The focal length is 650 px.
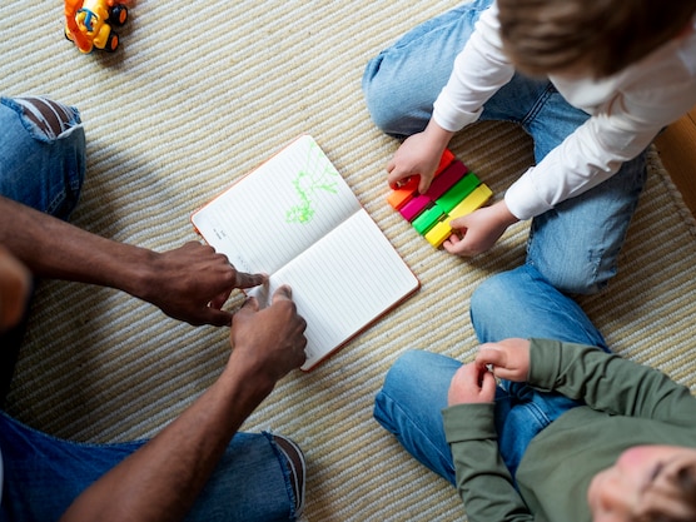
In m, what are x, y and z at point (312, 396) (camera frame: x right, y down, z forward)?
(-0.05, 0.20, 0.96)

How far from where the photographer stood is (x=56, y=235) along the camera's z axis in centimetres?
78

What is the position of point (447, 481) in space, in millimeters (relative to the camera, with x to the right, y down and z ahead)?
(146, 322, 946)

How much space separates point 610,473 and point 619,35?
0.39 m

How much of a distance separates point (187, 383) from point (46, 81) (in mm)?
510

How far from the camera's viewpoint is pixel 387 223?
3.22ft

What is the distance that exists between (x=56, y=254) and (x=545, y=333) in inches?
24.5

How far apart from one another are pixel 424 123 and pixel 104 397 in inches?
24.6

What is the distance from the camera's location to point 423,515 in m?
0.95

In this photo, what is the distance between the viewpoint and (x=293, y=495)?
86cm

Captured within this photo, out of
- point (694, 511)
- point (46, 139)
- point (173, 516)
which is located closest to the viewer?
point (694, 511)

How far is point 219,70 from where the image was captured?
1.01 metres

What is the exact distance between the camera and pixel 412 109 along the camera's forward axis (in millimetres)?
936

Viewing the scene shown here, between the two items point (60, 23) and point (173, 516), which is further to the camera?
point (60, 23)

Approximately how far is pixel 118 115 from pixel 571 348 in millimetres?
740

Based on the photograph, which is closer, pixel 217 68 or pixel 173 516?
pixel 173 516

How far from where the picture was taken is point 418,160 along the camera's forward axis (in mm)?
922

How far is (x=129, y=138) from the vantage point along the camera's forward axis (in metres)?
1.00

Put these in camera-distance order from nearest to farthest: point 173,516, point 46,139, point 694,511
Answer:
point 694,511, point 173,516, point 46,139

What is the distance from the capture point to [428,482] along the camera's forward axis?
950 millimetres

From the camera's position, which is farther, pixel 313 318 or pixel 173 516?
pixel 313 318

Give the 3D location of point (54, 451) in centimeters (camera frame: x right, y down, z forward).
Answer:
(-36, 23, 80)

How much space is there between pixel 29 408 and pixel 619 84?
89 centimetres
